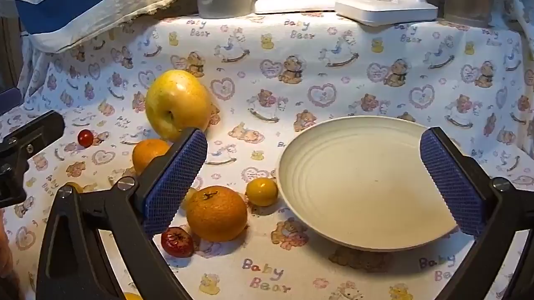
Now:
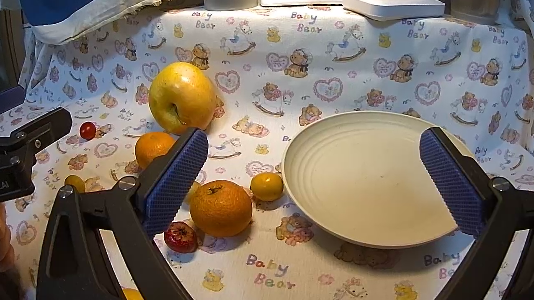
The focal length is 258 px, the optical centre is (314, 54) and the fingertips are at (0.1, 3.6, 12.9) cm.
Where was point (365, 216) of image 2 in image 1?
[360, 220]
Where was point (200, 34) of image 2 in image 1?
[195, 42]
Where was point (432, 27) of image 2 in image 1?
[425, 31]
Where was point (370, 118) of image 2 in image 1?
[365, 123]
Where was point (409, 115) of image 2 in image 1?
[404, 119]
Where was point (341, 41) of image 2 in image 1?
[334, 47]
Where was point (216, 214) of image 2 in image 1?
[212, 219]
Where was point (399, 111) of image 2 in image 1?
[393, 115]
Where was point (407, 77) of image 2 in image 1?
[401, 81]
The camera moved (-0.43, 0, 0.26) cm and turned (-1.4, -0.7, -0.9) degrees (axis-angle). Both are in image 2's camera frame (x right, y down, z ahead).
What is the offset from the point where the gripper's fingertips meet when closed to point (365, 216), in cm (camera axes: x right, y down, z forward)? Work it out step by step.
Match in image 1: (360, 220)
Lens distortion: too large to triangulate
Depth ≈ 18.2 cm
Right of the camera ≈ 4.3 cm
Down from the camera ≈ 13.6 cm
From the fingertips = (right, down, depth) − fingertips = (4.3, 13.6, 18.2) − (0.1, 3.6, 12.9) = (4.2, 10.0, 5.3) cm
Would closing now pinch that exact spot? no
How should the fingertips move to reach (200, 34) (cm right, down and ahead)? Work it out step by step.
Match in image 1: (195, 42)
Lens distortion: small
Corrected for the turn = (195, 42) rotated by (1.4, 0.7, 0.9) degrees = (199, 34)
Shift in x = 199 − 200 = -1 px, too small to triangulate
Depth ≈ 30.7 cm
Right of the camera ≈ -14.6 cm
Down from the camera ≈ -2.5 cm
From the fingertips = (right, down, depth) − fingertips = (-14.6, -2.5, 30.7) − (0.1, 3.6, 12.9) = (-14.7, -6.1, 17.8) cm
Would closing now pinch that exact spot? no
